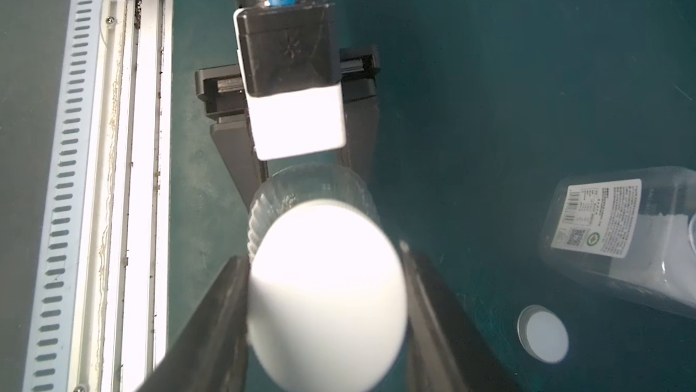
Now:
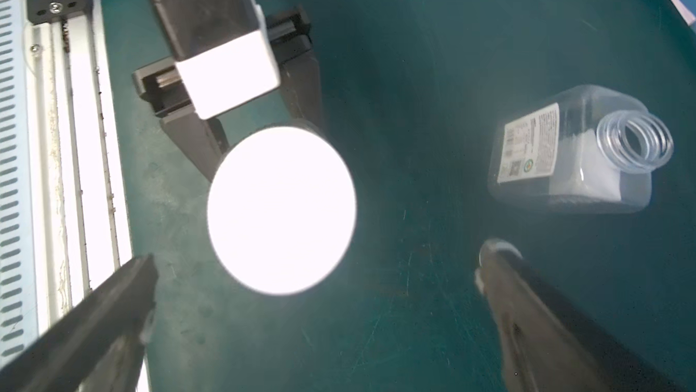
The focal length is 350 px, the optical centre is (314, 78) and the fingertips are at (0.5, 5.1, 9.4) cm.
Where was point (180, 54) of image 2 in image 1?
[255, 91]
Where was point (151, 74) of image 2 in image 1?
[213, 77]
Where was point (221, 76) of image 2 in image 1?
[289, 123]
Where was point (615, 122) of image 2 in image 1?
out of view
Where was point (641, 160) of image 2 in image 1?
out of view
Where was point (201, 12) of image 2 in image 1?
[286, 53]
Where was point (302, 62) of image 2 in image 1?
[363, 107]
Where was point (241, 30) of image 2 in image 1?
[321, 81]
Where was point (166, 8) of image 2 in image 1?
[253, 41]
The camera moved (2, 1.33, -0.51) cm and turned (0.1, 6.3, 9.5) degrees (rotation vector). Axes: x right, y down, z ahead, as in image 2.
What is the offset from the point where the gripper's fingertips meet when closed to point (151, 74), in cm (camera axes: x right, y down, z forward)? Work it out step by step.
In image 1: (213, 77)
Lens distortion: small
With the camera's turn undone = (213, 77) rotated by (-0.1, -6.3, -9.5) degrees = (171, 98)
Shift in y = 98 − 74 = 24 px
Pixels from centre = 98 − 78 = 20 px
Depth = (focal length × move down − pixels from centre × move ahead) ÷ shift = (350 × 1.33 − 20 × (-0.51)) ÷ 24 = (465.5 − (-10.2)) ÷ 24 = 475.7 ÷ 24 = 19.8 cm
Right of the camera = (x − centre x) × depth ÷ focal length = (151 − 314) × 19.8 ÷ 350 = -9.2 cm
Down from the camera = (y − centre y) × depth ÷ focal length = (74 − 78) × 19.8 ÷ 350 = -0.2 cm
Offset = (right, down, depth) − fingertips = (-9.2, -0.2, 19.8) − (0.5, 5.1, 9.4) = (-9.7, -5.3, 10.4) cm
Would the fingertips close on that exact spot? no
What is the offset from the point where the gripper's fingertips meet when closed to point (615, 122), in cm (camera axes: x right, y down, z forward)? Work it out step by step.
In image 1: out of view, so can't triangulate
Estimated depth ≈ 25.0 cm
Right of the camera = (x − centre x) × depth ÷ focal length = (615 − 314) × 25.0 ÷ 350 = 21.5 cm
Down from the camera = (y − centre y) × depth ÷ focal length = (122 − 78) × 25.0 ÷ 350 = 3.1 cm
Offset = (right, down, depth) − fingertips = (21.5, 3.1, 25.0) − (0.5, 5.1, 9.4) = (21.0, -2.0, 15.6) cm
Would the fingertips close on that exact spot? no
